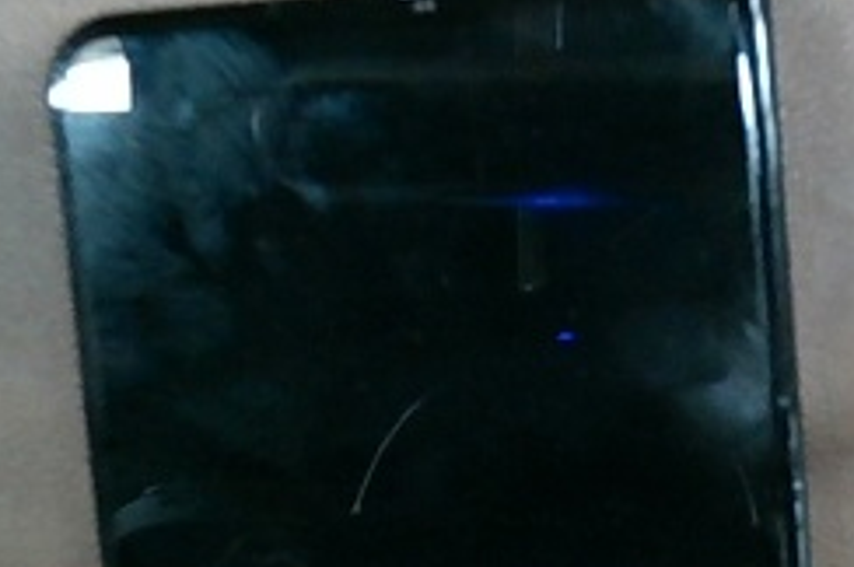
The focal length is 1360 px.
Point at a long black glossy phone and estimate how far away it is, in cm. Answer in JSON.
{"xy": [428, 425], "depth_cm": 13.5}
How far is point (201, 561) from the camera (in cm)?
13.7
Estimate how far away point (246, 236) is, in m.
0.134
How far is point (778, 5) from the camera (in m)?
0.142
